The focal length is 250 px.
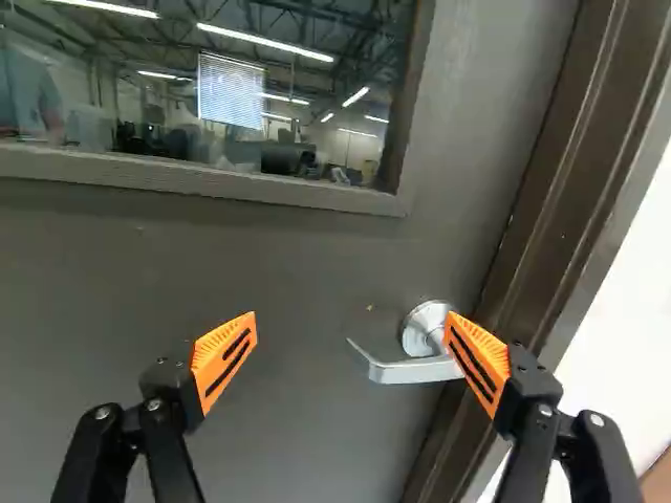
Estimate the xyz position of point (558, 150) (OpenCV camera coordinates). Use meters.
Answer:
(0.220, -0.115, 0.252)

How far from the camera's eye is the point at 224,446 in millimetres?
323

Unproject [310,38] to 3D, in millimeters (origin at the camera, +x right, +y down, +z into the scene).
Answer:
(-27, -182, 200)

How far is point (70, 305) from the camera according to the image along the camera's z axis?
0.220m

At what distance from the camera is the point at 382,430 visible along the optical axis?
1.271 feet

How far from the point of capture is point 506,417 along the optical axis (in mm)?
114

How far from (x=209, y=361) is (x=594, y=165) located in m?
0.347

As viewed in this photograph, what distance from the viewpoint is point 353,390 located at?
34.2cm

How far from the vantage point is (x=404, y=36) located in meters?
0.213

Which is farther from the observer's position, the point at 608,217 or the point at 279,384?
the point at 279,384

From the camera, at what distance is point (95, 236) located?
20.7 cm

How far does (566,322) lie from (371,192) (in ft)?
0.805

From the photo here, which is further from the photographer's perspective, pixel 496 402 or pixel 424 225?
pixel 424 225

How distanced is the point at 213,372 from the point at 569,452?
169 mm

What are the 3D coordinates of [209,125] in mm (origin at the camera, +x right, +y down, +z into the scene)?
(-112, -114, 207)

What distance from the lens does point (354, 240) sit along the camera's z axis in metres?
0.265

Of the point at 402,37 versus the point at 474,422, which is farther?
the point at 474,422

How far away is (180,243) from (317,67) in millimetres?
194

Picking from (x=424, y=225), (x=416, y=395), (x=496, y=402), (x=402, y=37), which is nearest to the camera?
(x=496, y=402)

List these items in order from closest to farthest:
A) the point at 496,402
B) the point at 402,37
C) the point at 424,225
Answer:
1. the point at 496,402
2. the point at 402,37
3. the point at 424,225

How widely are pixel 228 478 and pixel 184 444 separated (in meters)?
0.363

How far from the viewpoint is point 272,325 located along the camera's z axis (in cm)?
27.7

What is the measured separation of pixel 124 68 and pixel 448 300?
385 mm
